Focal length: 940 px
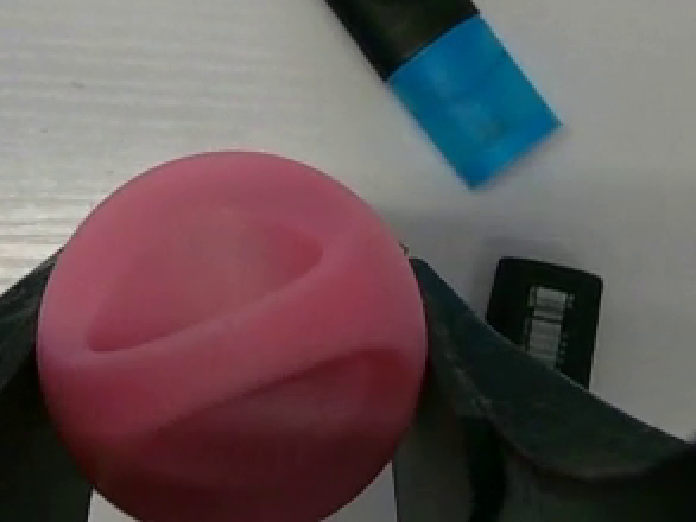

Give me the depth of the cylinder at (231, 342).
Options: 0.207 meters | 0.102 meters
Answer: 0.102 meters
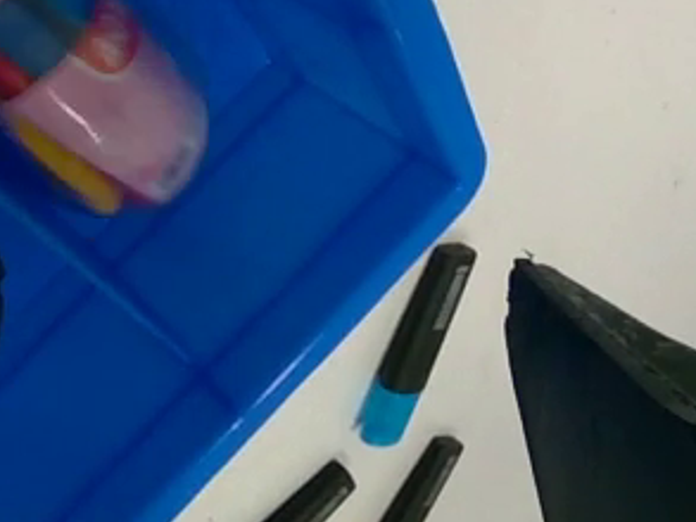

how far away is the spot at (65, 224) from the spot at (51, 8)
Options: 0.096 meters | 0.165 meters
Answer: 0.096 meters
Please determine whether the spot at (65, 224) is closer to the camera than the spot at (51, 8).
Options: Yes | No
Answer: No
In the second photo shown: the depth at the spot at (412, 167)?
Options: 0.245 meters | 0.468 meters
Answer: 0.245 meters
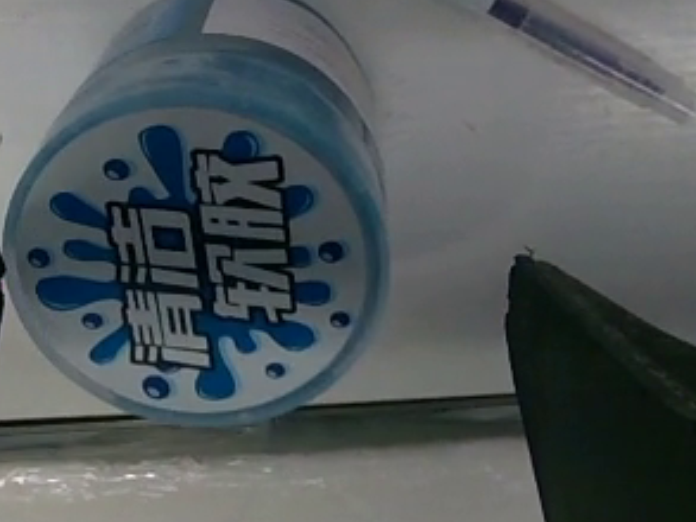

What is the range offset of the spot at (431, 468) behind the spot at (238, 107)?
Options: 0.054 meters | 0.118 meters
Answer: 0.118 meters
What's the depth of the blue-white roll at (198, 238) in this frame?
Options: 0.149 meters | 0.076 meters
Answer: 0.149 meters
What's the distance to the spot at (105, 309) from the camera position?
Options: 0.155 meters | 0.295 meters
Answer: 0.155 meters
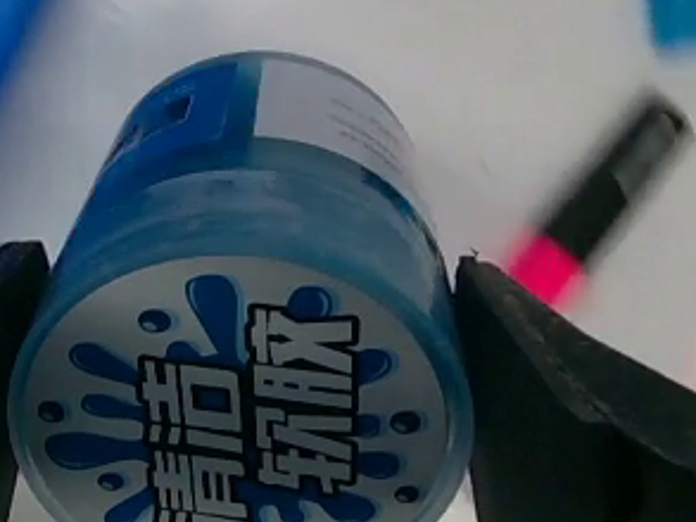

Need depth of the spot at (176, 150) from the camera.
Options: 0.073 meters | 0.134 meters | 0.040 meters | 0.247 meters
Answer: 0.134 meters
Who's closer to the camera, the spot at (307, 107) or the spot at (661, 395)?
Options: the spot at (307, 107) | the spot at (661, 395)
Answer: the spot at (661, 395)
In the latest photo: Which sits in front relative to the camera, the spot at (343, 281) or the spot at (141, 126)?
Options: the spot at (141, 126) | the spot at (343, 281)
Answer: the spot at (343, 281)
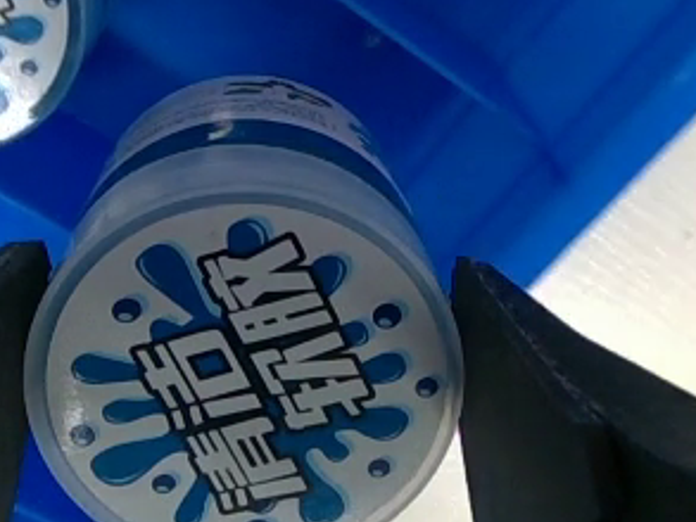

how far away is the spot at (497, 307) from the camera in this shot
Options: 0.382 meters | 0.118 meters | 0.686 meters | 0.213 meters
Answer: 0.118 meters
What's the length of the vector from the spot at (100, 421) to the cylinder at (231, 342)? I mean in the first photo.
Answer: 0.016 meters
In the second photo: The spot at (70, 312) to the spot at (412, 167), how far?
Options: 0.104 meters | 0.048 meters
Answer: 0.104 meters
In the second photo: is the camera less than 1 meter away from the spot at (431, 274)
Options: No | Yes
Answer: Yes
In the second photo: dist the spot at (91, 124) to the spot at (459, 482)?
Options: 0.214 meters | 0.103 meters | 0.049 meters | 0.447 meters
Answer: 0.447 meters
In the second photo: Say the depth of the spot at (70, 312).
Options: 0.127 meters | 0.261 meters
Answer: 0.261 meters
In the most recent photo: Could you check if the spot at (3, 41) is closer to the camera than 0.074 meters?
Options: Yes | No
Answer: No
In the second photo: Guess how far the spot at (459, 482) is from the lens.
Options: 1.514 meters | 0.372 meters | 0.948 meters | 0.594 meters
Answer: 0.594 meters
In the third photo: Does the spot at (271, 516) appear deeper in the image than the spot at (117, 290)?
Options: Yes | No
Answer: Yes
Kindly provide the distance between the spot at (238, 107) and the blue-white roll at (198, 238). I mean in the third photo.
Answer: 0.023 meters
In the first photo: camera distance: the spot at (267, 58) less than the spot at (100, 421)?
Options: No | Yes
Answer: No
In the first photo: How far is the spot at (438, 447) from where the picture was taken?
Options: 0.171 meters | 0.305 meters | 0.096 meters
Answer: 0.096 meters
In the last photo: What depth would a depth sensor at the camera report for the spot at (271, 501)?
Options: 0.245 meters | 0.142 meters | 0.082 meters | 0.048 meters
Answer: 0.142 meters
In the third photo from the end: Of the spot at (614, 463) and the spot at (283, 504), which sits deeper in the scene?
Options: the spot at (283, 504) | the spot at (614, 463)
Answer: the spot at (283, 504)
